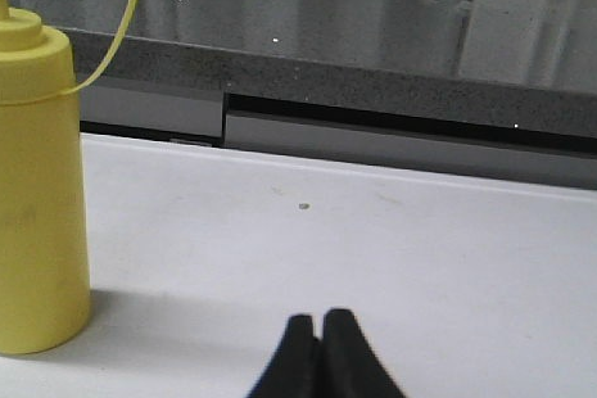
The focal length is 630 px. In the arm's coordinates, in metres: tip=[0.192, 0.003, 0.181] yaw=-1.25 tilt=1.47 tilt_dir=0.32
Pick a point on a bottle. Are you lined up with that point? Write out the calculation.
Bottle: at (10, 177)
Going straight down, the gripper lands: below the picture
Offset right in the picture ≈ -0.141 m
Offset up in the picture ≈ 0.169 m
Picture right, in the arm's axes = (cos(yaw), sin(yaw)) = (cos(-1.25), sin(-1.25)) = (0.315, -0.949)
Picture up, in the arm's axes = (-sin(yaw), cos(yaw)) = (0.949, 0.315)
Move = offset right × picture right + offset up × picture up = -0.141 × (0.315, -0.949) + 0.169 × (0.949, 0.315) = (0.116, 0.187) m
Goal = tip + move = (0.192, 0.003) + (0.116, 0.187) = (0.308, 0.190) m
Length of the move = √(0.116² + 0.187²) = 0.220 m
Lined up (within 0.02 m)? 0.220 ≥ 0.02, so no
